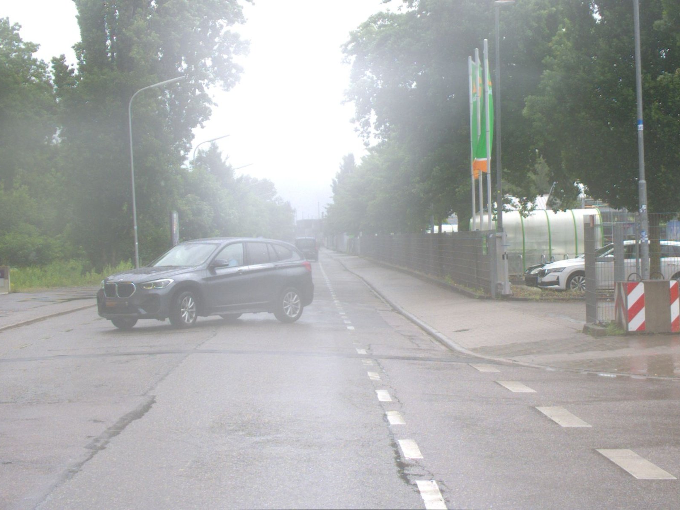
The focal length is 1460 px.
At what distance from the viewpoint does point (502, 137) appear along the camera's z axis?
1601 inches

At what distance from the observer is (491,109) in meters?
42.4

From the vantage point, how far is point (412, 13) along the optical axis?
4818 centimetres

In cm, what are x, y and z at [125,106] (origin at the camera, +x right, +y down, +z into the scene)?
(-1178, -812, 7991)

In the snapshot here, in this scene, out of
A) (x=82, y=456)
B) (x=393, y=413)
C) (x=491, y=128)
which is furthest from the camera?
(x=491, y=128)

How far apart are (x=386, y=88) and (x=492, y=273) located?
1176cm

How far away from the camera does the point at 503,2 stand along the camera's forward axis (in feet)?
153

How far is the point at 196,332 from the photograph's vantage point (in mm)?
21437

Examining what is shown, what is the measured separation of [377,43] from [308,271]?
23.7m

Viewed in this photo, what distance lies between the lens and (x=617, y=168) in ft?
116

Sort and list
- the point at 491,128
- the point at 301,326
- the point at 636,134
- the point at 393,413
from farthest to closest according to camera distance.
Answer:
the point at 491,128
the point at 636,134
the point at 301,326
the point at 393,413

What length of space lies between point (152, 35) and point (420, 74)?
3046cm

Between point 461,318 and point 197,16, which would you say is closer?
point 461,318

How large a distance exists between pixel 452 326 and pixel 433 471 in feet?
51.4

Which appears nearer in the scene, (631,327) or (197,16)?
(631,327)

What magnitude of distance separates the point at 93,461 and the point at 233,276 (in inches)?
667

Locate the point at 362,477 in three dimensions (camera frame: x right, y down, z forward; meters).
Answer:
(0.13, 1.34, 8.81)

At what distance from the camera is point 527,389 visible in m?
14.4

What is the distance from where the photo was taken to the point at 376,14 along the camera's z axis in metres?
48.5

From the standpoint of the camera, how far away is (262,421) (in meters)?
11.4

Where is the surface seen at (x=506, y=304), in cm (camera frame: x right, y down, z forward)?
(332, 99, 2907)

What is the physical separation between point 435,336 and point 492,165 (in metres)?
20.8
